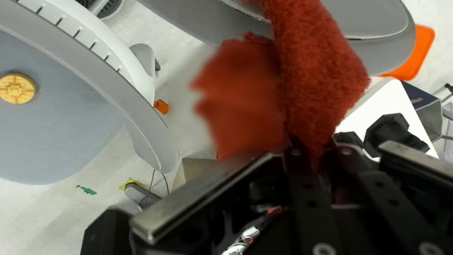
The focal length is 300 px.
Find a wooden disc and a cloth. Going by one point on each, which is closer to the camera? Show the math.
Wooden disc: at (15, 88), depth ≈ 69.3 cm
Cloth: at (307, 56), depth ≈ 14.6 cm
Depths: 14.6 < 69.3
Closer to the camera: cloth
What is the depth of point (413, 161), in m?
0.12
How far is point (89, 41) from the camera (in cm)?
63.6
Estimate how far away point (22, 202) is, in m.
1.31
